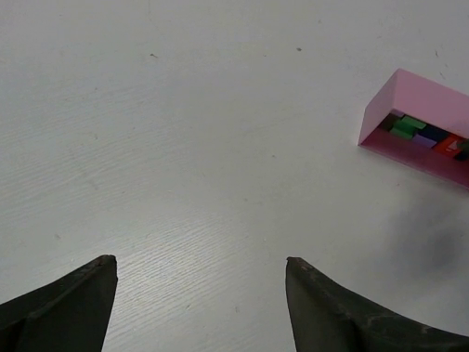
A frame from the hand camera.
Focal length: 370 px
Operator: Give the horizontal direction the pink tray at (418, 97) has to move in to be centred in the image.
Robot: left
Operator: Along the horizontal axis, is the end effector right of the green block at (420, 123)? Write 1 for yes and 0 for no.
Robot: 0
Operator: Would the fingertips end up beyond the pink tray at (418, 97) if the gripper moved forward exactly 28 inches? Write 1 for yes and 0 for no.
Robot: 1
